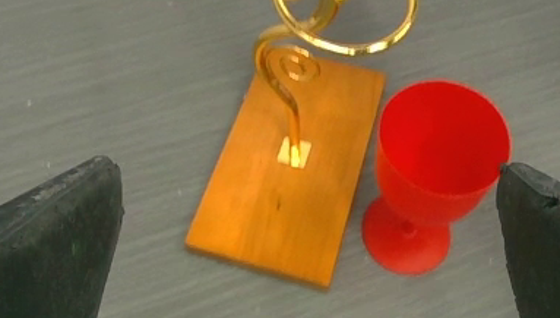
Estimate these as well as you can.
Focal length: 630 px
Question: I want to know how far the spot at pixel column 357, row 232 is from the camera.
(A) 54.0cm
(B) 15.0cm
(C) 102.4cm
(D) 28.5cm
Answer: A

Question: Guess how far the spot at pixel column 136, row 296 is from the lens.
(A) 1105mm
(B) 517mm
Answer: B

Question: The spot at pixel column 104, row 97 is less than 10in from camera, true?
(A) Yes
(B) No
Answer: B

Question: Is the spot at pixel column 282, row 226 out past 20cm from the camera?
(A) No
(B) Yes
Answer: B

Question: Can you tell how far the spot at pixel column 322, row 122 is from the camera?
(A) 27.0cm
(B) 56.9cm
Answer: B

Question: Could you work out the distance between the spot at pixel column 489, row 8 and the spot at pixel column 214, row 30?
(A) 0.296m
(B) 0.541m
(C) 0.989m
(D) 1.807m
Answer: A

